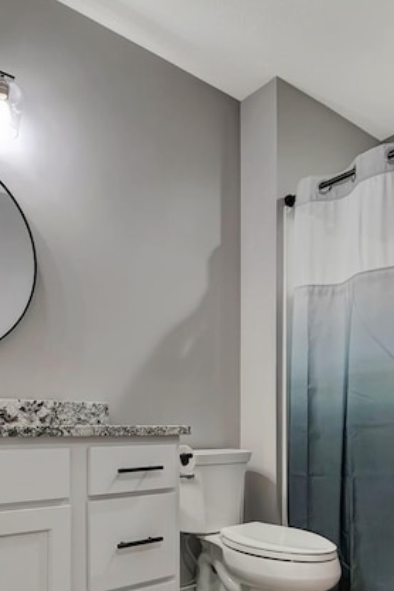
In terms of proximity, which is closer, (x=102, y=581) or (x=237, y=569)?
(x=102, y=581)

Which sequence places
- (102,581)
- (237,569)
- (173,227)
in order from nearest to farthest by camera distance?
(102,581) < (237,569) < (173,227)

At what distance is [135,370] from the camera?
77.8 inches

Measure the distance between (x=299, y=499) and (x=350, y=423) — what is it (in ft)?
1.30

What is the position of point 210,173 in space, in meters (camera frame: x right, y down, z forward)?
(0.04, -0.49, 2.49)

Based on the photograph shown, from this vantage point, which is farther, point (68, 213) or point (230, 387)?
point (230, 387)

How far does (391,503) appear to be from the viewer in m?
1.82

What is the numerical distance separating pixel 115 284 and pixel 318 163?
48.7 inches

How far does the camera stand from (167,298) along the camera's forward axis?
2.17 m

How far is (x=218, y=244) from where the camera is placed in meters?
2.45

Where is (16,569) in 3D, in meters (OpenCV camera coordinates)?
(-0.44, 0.67, 1.05)

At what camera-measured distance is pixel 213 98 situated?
261 cm

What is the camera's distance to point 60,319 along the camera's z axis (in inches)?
71.3

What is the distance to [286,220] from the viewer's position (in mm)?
2457

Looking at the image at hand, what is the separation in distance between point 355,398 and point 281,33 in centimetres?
147

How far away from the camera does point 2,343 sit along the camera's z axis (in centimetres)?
165

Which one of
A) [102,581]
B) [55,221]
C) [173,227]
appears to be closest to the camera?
[102,581]

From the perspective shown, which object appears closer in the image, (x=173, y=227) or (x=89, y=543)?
(x=89, y=543)

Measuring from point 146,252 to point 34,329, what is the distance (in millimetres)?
611

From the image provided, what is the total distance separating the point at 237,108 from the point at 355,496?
1861mm

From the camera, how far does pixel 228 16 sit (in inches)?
89.8

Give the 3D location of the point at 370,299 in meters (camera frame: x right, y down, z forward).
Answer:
(0.66, 0.06, 2.09)

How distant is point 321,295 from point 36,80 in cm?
135
